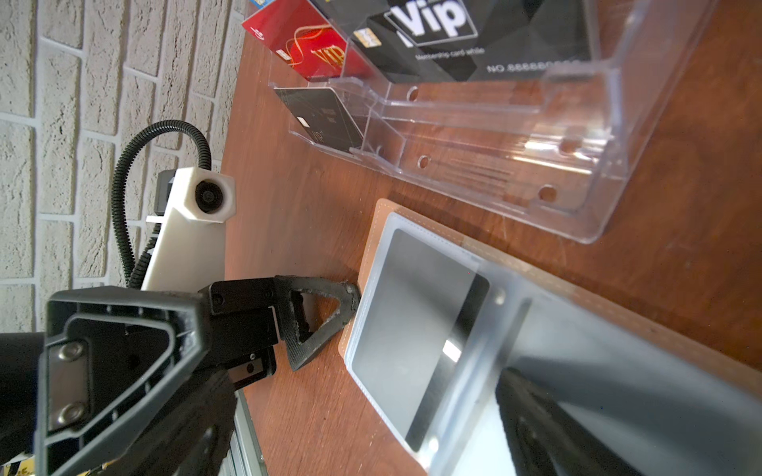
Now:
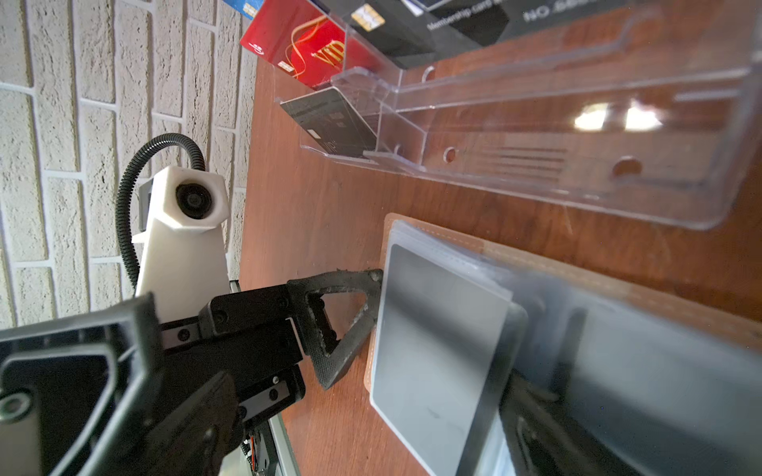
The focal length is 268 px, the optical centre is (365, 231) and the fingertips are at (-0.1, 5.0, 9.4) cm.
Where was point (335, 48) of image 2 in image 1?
[334, 51]
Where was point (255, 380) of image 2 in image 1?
[238, 354]
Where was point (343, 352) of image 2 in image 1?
[314, 343]
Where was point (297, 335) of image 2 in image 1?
[276, 322]
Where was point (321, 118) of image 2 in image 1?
[312, 109]
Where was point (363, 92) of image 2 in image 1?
[355, 96]
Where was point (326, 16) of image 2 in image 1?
[331, 26]
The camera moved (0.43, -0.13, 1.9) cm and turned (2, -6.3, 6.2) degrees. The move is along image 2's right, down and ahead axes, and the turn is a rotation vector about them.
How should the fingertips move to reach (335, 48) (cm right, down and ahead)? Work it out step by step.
Match in image 1: (334, 51)
Lens distortion: small
With the camera's turn undone = (334, 51) rotated by (-2, 6.3, -6.2) degrees = (346, 69)
Disparity in y = 69 - 48 = 21 px
Pixels from centre = 69 - 231 = -162 px
Depth = (focal length * move down - pixels from centre * move ahead) / disparity = (268 * (-0.13) - (-162) * 1.9) / 21 = (-34.84 - (-307.8)) / 21 = 272.96 / 21 = 13.0 cm
Right of the camera: about -1.5 cm
Down from the camera: about -8.4 cm
From the fingertips = (right, down, depth) - fingertips = (-1.5, -8.4, 13.0) - (-0.1, 5.0, 9.4) = (-1.4, -13.4, 3.6) cm
Between the fingers? no
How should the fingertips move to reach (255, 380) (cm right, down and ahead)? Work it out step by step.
Match in image 1: (238, 354)
Lens distortion: small, but non-square pixels can throw off triangulation
Depth: about 14.9 cm
Right of the camera: about -6.1 cm
Down from the camera: about 7.8 cm
From the fingertips = (right, down, depth) - fingertips = (-6.1, 7.8, 14.9) - (-0.1, 5.0, 9.4) = (-6.0, 2.8, 5.5) cm
Between the fingers? no
